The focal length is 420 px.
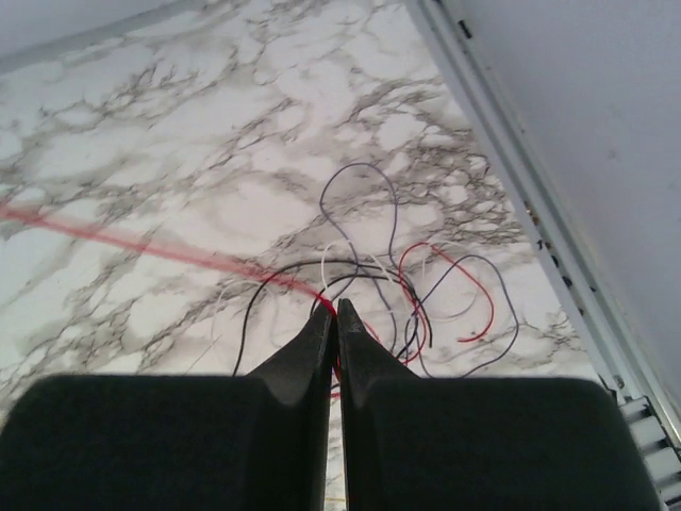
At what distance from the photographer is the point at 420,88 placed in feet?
1.59

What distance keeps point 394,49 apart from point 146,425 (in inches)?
21.45

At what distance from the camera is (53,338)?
42.9 centimetres

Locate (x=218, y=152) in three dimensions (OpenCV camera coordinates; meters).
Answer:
(-0.141, -0.120, 0.475)

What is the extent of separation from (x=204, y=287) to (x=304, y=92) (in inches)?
9.99

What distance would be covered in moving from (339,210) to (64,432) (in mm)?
426

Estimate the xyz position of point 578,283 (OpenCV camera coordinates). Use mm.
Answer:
(249, 27, 438)

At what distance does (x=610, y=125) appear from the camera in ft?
1.26

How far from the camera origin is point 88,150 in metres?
0.48

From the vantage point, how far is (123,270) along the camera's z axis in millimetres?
444

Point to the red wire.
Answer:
(128, 244)

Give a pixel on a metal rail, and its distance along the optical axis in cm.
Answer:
[531,202], 45.9 cm

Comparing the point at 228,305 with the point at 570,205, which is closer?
the point at 228,305

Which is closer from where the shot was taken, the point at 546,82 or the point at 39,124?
the point at 546,82

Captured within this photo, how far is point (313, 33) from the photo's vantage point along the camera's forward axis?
0.51 metres

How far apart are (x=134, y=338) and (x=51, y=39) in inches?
16.07

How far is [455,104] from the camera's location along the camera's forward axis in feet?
1.57

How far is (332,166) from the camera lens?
46.5 cm

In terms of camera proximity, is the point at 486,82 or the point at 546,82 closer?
the point at 546,82
